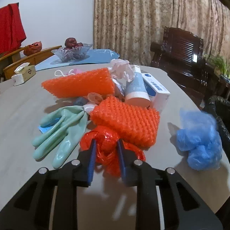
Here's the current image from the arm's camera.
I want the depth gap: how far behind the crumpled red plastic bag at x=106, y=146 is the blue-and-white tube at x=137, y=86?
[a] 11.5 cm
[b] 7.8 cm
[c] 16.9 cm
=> [b] 7.8 cm
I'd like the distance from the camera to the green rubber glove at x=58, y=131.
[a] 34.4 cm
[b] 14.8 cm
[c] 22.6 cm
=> [b] 14.8 cm
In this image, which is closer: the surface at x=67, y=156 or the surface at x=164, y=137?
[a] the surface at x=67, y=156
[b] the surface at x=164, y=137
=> [a] the surface at x=67, y=156
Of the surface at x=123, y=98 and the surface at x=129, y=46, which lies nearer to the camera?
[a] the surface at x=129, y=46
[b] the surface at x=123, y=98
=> [b] the surface at x=123, y=98
